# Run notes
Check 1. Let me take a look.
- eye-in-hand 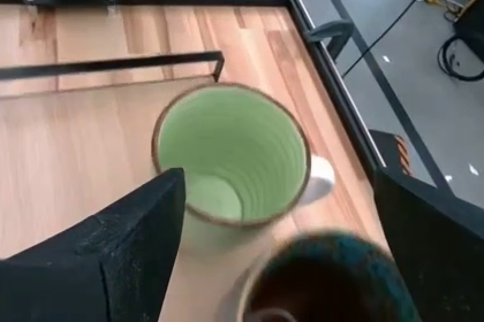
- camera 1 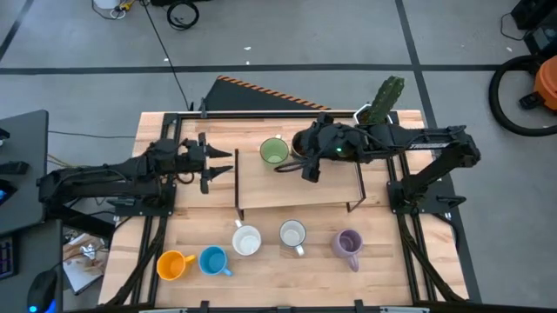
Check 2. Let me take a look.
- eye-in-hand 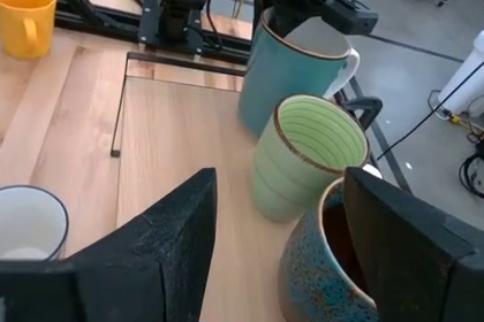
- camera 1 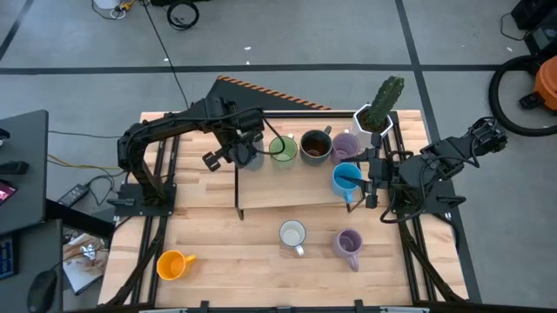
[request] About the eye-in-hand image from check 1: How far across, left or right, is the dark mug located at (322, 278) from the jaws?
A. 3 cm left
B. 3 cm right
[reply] B
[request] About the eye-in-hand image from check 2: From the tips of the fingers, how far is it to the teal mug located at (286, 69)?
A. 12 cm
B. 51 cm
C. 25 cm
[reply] C
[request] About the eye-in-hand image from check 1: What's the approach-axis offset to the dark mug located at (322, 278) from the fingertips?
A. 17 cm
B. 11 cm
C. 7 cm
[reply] C
